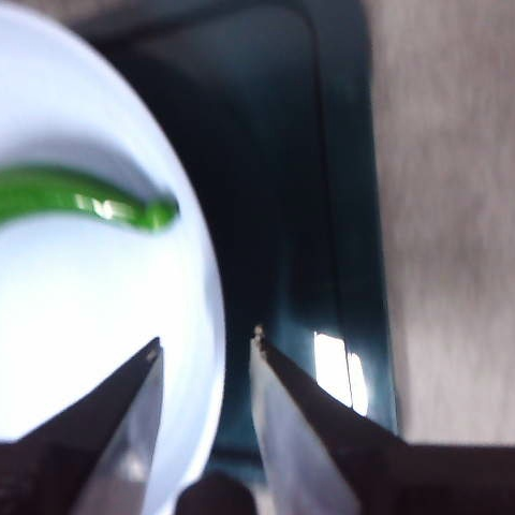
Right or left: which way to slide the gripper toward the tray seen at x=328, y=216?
right

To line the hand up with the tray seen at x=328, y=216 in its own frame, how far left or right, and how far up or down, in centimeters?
3.4 cm right / 3.2 cm up

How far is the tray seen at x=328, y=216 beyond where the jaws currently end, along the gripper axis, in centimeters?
3.1 cm

